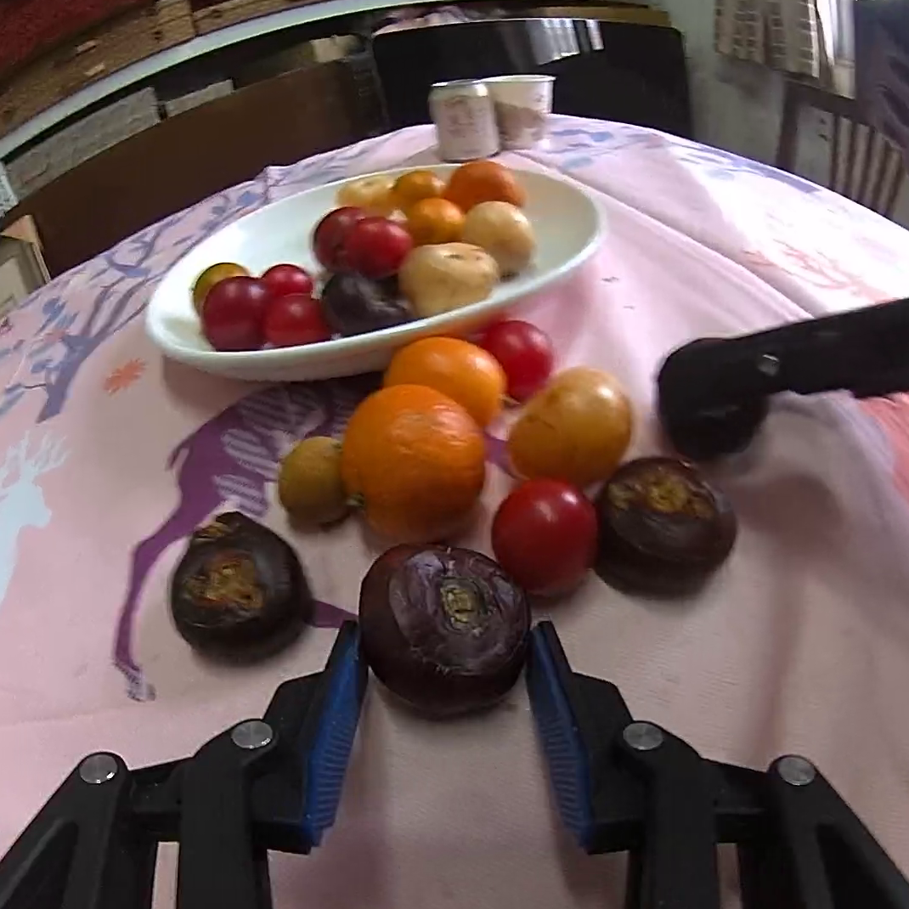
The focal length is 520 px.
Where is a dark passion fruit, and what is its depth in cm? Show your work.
Pixel: (442, 615)
Opposite edges: (444, 546), (444, 716)
Span in pixels = 716 − 546 = 170 px
True span ≈ 3.9 cm
Depth = focal length × true span / span in pixels = 520 × 3.9 / 170 = 11.9 cm
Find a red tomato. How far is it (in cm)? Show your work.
Pixel: (545, 527)
Opposite edges: (508, 495), (585, 573)
Span in pixels = √((585 − 508)² + (573 − 495)²) = 110 px
True span ≈ 2.8 cm
Depth = focal length × true span / span in pixels = 520 × 2.8 / 110 = 13.2 cm
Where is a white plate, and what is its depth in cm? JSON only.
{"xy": [569, 223], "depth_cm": 25.6}
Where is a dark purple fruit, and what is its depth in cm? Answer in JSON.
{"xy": [239, 588], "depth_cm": 13.6}
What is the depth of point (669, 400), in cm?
15.0
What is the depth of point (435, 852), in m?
0.101
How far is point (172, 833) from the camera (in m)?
0.064
